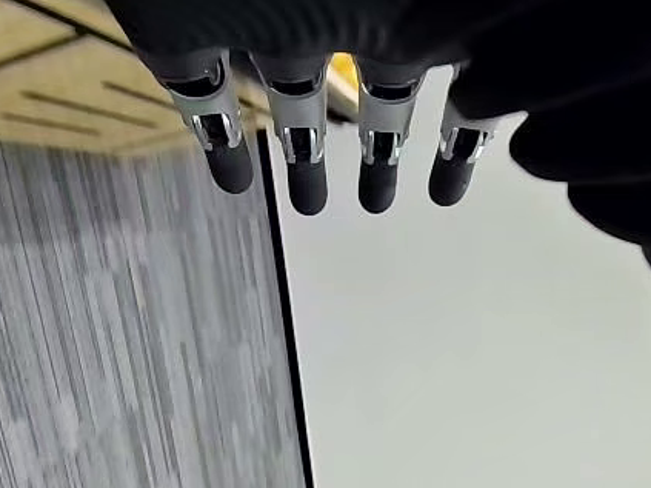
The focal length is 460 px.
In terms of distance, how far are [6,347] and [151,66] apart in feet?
2.70

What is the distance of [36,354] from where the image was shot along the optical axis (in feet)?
2.72

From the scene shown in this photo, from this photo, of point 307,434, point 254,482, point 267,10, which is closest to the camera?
point 267,10

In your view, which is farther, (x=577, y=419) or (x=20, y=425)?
(x=577, y=419)

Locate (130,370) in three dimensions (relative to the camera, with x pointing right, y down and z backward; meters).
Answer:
(-0.383, 0.255, -0.989)

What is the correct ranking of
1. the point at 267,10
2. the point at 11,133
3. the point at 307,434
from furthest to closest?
1. the point at 307,434
2. the point at 11,133
3. the point at 267,10

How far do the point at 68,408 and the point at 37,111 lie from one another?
493 millimetres

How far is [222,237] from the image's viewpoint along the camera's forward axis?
127.8 cm

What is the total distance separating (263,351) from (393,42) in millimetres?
1413

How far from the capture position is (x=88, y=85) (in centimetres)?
63.0

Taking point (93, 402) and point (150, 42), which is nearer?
point (150, 42)

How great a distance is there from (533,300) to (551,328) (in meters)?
0.12

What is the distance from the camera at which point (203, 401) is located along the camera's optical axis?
117.6cm

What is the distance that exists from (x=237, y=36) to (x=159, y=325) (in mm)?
1053

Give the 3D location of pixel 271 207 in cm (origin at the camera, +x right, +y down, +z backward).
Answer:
(-16.6, -11.4, -154.7)

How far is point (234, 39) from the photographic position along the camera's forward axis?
0.09 m

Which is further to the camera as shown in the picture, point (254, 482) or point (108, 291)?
point (254, 482)

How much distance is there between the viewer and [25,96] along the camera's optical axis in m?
0.64

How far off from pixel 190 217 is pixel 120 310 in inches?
11.21

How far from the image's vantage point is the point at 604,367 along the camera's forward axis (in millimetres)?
1477

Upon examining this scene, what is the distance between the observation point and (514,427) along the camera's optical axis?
1.62m

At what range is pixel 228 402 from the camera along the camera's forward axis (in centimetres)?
126.7

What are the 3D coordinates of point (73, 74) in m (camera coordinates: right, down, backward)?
(-0.281, -0.190, -0.594)
